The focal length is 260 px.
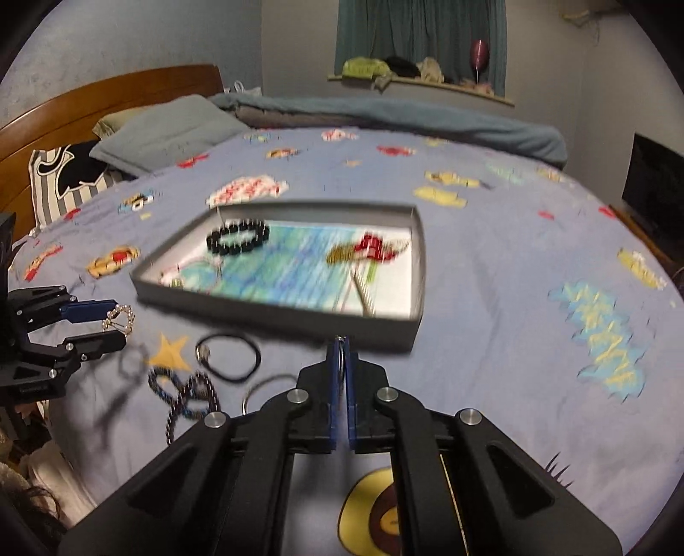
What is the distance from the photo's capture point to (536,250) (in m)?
0.287

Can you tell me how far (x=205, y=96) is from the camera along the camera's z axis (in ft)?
4.111

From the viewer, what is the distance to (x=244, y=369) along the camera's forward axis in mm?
180

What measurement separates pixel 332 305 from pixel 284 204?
0.185 metres

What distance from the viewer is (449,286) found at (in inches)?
9.37

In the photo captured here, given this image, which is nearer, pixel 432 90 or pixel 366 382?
pixel 366 382

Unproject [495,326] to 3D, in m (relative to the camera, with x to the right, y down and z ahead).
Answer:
(0.135, 0.040, 0.195)

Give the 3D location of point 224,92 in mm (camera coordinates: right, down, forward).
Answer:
(-877, -1436, 1492)

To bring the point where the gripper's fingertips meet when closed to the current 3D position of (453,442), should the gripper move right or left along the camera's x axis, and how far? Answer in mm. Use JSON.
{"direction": "right", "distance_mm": 33}

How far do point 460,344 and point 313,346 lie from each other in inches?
4.41

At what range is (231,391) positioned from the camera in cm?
16.7

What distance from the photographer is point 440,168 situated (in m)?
0.580

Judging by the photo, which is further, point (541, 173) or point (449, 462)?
point (541, 173)

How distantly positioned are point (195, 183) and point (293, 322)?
1.780 feet

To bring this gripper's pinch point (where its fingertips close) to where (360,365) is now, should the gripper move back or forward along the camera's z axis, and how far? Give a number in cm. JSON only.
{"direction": "back", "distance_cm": 3.0}

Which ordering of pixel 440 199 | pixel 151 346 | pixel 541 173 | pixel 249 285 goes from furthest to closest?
pixel 541 173 → pixel 440 199 → pixel 249 285 → pixel 151 346

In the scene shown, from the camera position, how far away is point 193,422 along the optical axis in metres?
0.150

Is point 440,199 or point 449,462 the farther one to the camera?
point 440,199

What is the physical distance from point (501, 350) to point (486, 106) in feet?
7.790

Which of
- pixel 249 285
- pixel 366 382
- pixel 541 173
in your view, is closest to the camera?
pixel 366 382

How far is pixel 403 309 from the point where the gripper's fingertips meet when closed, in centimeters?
10.3

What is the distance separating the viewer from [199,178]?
0.561m

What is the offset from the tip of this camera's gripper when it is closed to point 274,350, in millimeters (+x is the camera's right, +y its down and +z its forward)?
(-50, 17, 62)

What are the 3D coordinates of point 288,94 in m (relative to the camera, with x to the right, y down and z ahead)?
(-0.468, -1.741, 1.985)

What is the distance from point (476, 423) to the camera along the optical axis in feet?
0.204

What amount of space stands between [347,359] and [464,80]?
2902mm

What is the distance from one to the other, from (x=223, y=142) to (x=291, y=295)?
98.6 centimetres
